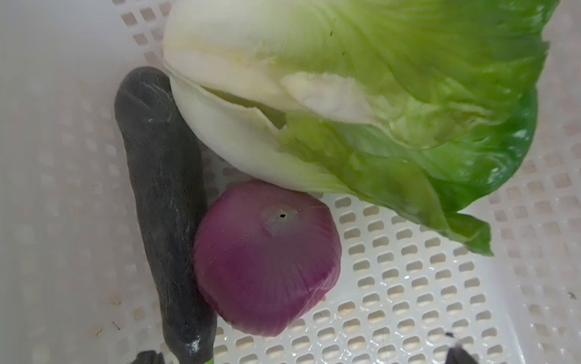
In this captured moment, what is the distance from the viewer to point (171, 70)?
177mm

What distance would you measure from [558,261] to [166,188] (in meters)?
0.209

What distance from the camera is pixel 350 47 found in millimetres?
143

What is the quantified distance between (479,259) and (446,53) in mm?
141

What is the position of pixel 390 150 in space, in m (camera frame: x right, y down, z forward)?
(0.037, -0.011, 0.130)

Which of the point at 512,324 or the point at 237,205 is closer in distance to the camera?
the point at 237,205

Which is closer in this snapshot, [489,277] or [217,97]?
[217,97]

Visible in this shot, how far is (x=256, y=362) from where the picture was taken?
0.212m

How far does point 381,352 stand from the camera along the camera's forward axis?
21.5 cm

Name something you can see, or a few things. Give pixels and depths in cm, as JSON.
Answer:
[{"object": "purple onion", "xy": [265, 258], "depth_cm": 15.8}]

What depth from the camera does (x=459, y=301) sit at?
21.8 centimetres

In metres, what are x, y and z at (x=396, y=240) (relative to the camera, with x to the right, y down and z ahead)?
(0.067, 0.034, 0.222)

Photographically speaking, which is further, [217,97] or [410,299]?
[410,299]

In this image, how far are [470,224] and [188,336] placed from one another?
0.139m

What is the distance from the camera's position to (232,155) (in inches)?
6.87

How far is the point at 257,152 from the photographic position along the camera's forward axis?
0.529 feet

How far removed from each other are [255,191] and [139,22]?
0.118 metres

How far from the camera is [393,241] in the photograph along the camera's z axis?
0.222 meters
